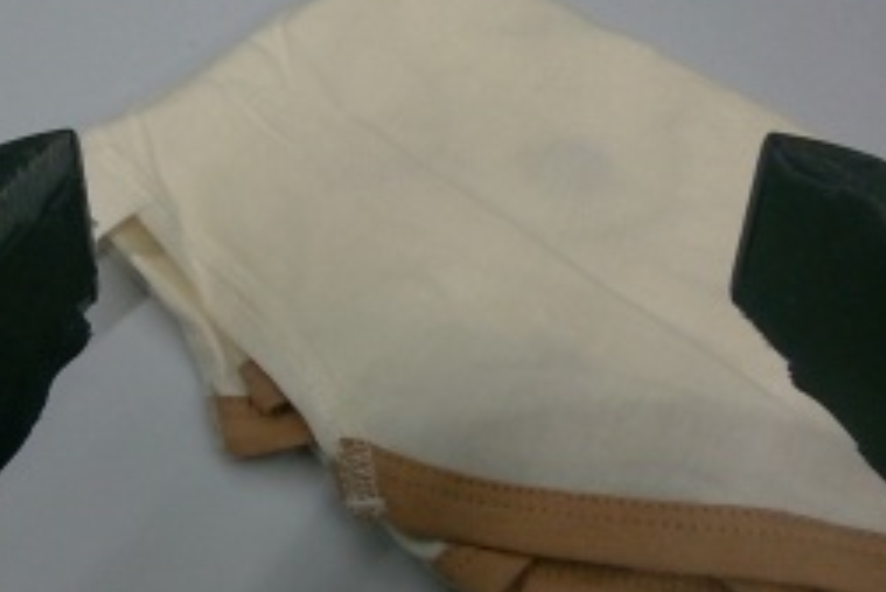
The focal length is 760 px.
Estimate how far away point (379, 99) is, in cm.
20.1
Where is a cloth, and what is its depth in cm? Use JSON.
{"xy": [418, 208], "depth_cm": 18.1}
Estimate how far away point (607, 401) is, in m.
0.152
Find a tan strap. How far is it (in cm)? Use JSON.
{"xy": [684, 541], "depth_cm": 13.6}
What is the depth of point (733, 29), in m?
0.233
